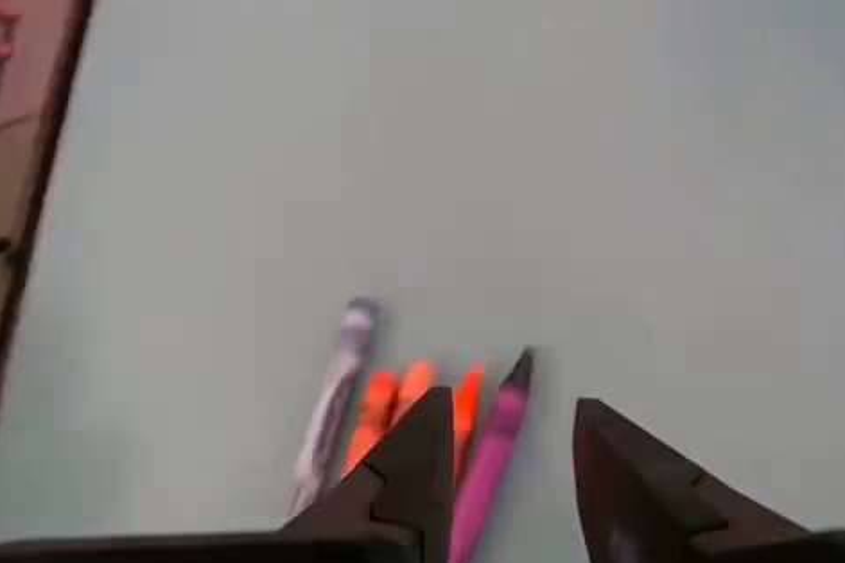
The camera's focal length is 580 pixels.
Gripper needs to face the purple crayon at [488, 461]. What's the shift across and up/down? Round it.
0 centimetres to the left, then 2 centimetres down
